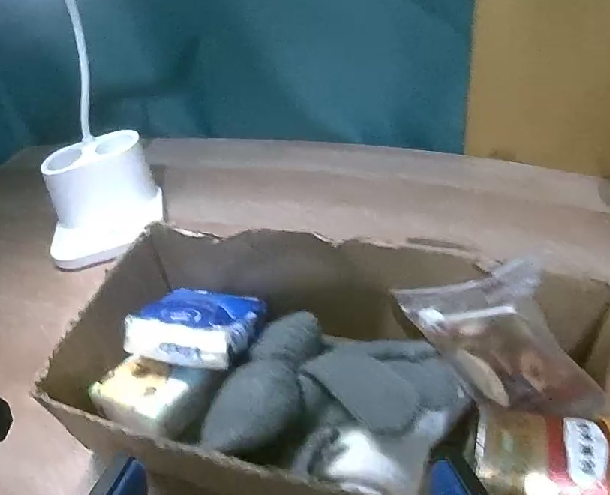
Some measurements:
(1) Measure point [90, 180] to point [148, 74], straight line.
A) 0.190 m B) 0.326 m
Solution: A) 0.190 m
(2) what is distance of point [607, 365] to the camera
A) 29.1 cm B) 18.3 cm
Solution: B) 18.3 cm
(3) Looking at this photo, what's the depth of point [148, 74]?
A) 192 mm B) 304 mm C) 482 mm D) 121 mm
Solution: C) 482 mm
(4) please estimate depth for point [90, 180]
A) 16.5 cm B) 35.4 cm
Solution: B) 35.4 cm
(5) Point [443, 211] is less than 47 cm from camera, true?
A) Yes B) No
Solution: A) Yes
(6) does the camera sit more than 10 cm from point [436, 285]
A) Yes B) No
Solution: A) Yes
